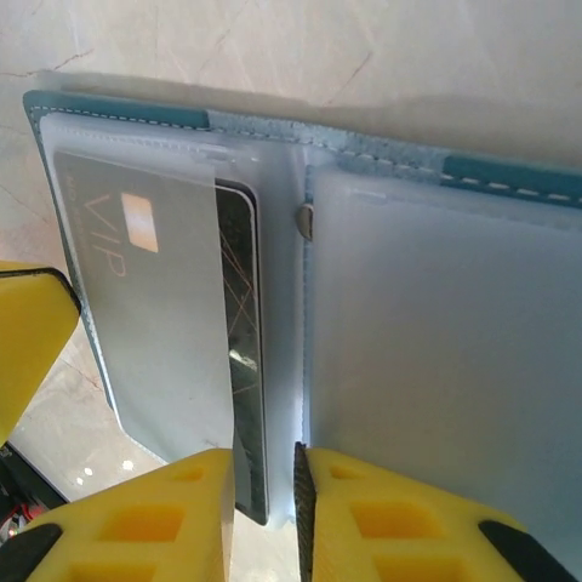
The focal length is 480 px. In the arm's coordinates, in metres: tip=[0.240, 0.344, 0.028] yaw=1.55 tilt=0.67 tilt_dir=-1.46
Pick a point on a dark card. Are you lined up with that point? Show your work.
Dark card: at (246, 364)
Spot straight below the gripper: (287, 449)
Gap right in the picture ≈ -0.008 m
Gap up in the picture ≈ 0.020 m
Picture right, in the arm's axes = (cos(yaw), sin(yaw)) = (cos(1.55), sin(1.55)) = (0.021, 1.000)
Picture up, in the arm's axes = (-sin(yaw), cos(yaw)) = (-1.000, 0.021)
Move = gap right · picture right + gap up · picture up = -0.008 · (0.021, 1.000) + 0.020 · (-1.000, 0.021) = (-0.020, -0.008) m
Goal = tip + move = (0.240, 0.344) + (-0.020, -0.008) = (0.220, 0.336) m
Length of the move = √((-0.020)² + (-0.008)²) = 0.022 m
Lined up (within 0.02 m)? 0.022 ≥ 0.02, so no
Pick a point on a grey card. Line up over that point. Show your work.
Grey card: at (143, 364)
Spot straight below the gripper: (287, 449)
Gap right in the picture ≈ -0.042 m
Gap up in the picture ≈ 0.003 m
Picture right, in the arm's axes = (cos(yaw), sin(yaw)) = (cos(1.55), sin(1.55)) = (0.021, 1.000)
Picture up, in the arm's axes = (-sin(yaw), cos(yaw)) = (-1.000, 0.021)
Move = gap right · picture right + gap up · picture up = -0.042 · (0.021, 1.000) + 0.003 · (-1.000, 0.021) = (-0.004, -0.042) m
Goal = tip + move = (0.240, 0.344) + (-0.004, -0.042) = (0.236, 0.302) m
Length of the move = √((-0.004)² + (-0.042)²) = 0.042 m
Lined up before the move (within 0.02 m)? 0.042 ≥ 0.02, so no
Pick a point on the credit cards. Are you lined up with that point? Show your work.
Credit cards: at (161, 327)
Spot straight below the gripper: (287, 449)
Gap right in the picture ≈ -0.032 m
Gap up in the picture ≈ 0.018 m
Picture right, in the arm's axes = (cos(yaw), sin(yaw)) = (cos(1.55), sin(1.55)) = (0.021, 1.000)
Picture up, in the arm's axes = (-sin(yaw), cos(yaw)) = (-1.000, 0.021)
Move = gap right · picture right + gap up · picture up = -0.032 · (0.021, 1.000) + 0.018 · (-1.000, 0.021) = (-0.019, -0.032) m
Goal = tip + move = (0.240, 0.344) + (-0.019, -0.032) = (0.221, 0.312) m
Length of the move = √((-0.019)² + (-0.032)²) = 0.037 m
Lined up (within 0.02 m)? 0.037 ≥ 0.02, so no
